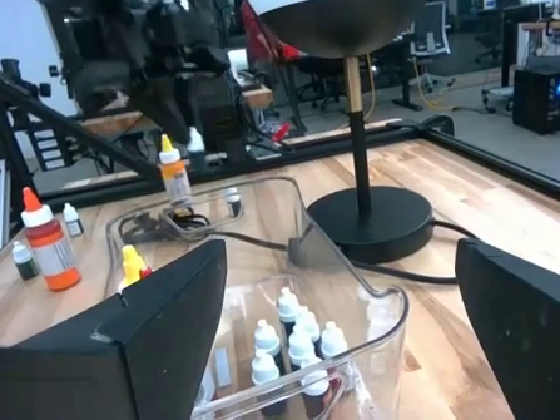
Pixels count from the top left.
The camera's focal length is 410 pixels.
(1) If a spotlight sweeping sideways lit the yellow bottle at pixel [173, 169] first and then the orange-capped bottle at pixel [45, 237], which way was it moving, right or left?
Solution: Left
(2) If a banner gradually covered the image from the bottom up, which of the yellow bottle at pixel [173, 169] or the orange-capped bottle at pixel [45, 237] would be hidden first?
Solution: The orange-capped bottle
(3) If the picture were reflected across its vertical centre line, is the orange-capped bottle at pixel [45, 237] then to the left or right of the yellow bottle at pixel [173, 169]?
Solution: Right
